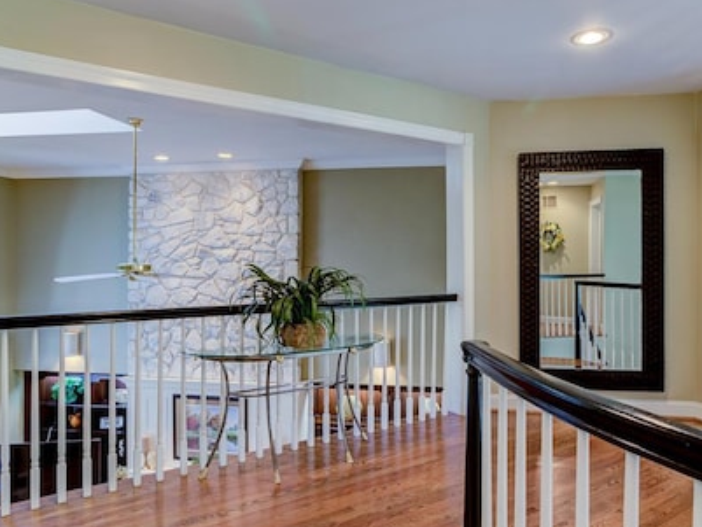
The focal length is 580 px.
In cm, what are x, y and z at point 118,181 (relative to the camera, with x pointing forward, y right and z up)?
(753, -282, 100)

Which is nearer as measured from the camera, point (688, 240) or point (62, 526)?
point (62, 526)

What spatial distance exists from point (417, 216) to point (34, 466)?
4675mm

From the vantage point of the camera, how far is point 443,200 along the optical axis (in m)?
6.59

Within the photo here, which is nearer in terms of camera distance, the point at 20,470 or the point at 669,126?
the point at 669,126

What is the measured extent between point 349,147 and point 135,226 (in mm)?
2903

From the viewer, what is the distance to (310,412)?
3696 mm

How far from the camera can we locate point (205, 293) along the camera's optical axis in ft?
23.1

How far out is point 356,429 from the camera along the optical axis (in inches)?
157

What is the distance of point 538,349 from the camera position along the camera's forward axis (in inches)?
164

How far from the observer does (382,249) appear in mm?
6764

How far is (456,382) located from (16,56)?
3.17 m

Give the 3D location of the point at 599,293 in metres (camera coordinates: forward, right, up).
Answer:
(4.15, 1.84, -0.22)

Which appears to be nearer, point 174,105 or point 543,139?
point 174,105

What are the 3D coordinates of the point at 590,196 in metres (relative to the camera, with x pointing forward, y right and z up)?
(4.16, 1.77, 0.49)

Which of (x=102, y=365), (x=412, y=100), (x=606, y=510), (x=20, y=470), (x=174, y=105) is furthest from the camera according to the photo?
(x=102, y=365)

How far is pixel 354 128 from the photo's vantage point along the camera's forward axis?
371cm

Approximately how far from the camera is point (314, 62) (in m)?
3.49

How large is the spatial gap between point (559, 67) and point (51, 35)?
2655 millimetres

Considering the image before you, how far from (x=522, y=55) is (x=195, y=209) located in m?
4.73

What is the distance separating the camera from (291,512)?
8.63 feet

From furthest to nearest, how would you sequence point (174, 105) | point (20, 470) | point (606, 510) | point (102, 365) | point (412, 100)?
point (102, 365)
point (20, 470)
point (412, 100)
point (174, 105)
point (606, 510)

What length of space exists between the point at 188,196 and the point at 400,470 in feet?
16.0
